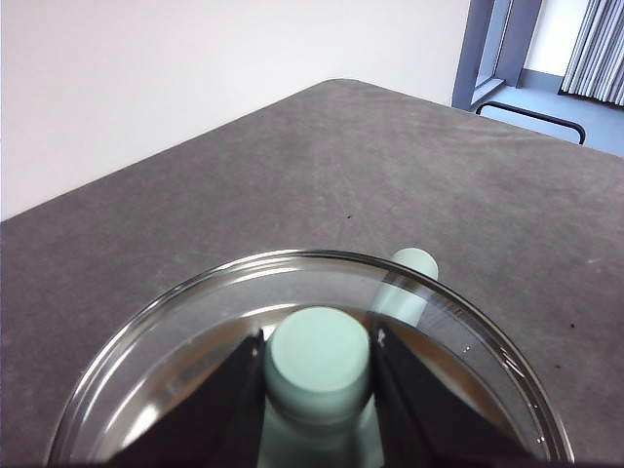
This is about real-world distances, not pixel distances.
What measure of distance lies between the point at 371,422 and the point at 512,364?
67 millimetres

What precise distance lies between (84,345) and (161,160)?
309 mm

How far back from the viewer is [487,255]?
470 mm

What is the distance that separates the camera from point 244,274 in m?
0.18

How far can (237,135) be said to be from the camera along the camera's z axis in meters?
0.67

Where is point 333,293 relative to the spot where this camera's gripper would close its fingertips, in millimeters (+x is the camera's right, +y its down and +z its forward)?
(5, -4, 64)

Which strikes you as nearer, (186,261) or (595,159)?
(186,261)

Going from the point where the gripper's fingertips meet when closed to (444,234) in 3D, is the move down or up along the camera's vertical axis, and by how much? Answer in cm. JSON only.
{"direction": "up", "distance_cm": 3.0}

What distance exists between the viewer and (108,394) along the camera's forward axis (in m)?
0.15

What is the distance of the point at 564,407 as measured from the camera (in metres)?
0.34

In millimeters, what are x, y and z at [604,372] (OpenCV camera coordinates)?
(230, 112, 358)

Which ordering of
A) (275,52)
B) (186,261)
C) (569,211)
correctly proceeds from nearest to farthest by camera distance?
(186,261)
(569,211)
(275,52)

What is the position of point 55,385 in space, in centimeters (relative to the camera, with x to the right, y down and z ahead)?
(-20.0, 11.5, 33.7)

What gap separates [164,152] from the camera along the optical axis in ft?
2.04

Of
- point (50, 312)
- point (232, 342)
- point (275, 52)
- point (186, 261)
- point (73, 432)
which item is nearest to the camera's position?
point (73, 432)

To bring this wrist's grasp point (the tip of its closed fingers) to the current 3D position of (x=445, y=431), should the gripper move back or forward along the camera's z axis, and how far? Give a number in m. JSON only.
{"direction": "back", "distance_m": 0.050}

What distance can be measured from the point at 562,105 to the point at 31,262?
3215 mm

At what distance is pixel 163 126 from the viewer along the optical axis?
0.61 metres

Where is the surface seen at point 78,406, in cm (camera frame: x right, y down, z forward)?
(-7.7, 5.5, 14.2)

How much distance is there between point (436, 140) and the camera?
677 mm

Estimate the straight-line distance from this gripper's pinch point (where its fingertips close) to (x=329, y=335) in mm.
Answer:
6

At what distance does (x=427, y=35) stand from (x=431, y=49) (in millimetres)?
59

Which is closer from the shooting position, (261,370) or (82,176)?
(261,370)

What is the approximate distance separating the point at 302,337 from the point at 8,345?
0.36 metres

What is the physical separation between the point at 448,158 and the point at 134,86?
429 mm

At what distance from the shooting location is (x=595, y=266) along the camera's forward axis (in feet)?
1.50

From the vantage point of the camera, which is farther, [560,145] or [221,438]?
[560,145]
